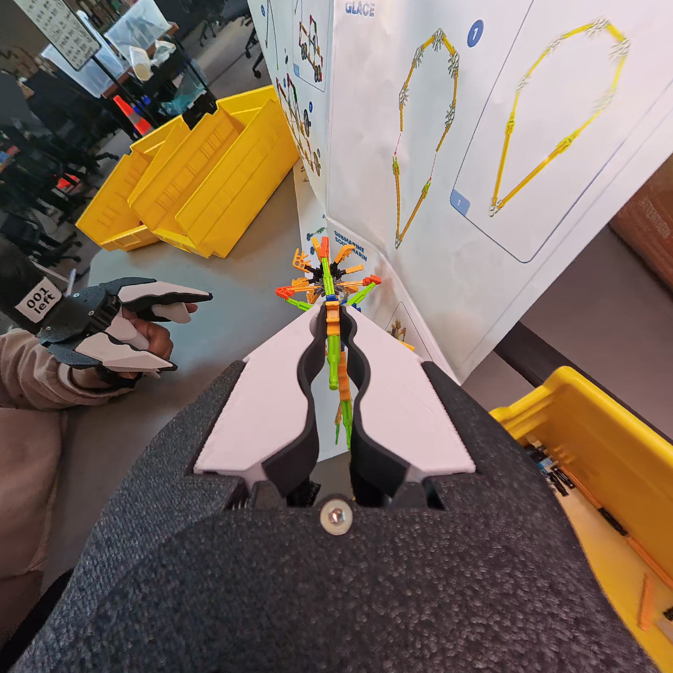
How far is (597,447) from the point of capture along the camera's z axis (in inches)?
5.27

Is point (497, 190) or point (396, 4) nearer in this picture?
point (497, 190)

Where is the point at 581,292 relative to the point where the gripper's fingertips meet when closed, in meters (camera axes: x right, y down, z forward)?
(0.198, -0.021, 0.075)

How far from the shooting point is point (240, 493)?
6.0 cm

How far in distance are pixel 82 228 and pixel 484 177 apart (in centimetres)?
85.0

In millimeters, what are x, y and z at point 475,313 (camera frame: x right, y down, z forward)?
(65, -11, 133)

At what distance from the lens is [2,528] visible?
35.5cm

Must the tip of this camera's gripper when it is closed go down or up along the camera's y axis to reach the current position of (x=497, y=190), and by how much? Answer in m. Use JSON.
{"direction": "up", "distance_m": 0.042}

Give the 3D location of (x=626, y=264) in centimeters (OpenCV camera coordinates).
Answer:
(22.9, -5.6, 22.2)

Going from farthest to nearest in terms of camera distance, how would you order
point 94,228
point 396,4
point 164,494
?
point 94,228 → point 396,4 → point 164,494

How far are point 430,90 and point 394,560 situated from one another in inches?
6.90

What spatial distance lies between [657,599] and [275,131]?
637 millimetres

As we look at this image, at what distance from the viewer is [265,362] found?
0.096 meters

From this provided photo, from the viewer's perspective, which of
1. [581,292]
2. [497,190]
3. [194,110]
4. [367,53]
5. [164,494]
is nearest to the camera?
[164,494]

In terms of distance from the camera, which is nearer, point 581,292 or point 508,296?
point 508,296

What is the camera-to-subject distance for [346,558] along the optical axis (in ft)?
0.154

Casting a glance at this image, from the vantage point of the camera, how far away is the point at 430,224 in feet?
0.498

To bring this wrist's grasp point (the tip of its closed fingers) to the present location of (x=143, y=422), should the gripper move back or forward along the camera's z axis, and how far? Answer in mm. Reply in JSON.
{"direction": "forward", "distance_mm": 246}

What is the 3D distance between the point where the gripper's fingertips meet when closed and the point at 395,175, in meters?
0.094

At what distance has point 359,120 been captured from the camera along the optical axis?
0.179m

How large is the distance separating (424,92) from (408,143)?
2.2cm

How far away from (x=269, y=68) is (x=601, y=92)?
322 millimetres

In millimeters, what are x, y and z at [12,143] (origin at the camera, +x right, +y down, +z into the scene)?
(-3724, -2219, 3241)

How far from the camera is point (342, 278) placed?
0.287m

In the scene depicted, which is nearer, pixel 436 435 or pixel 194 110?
pixel 436 435

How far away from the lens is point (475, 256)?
0.126m
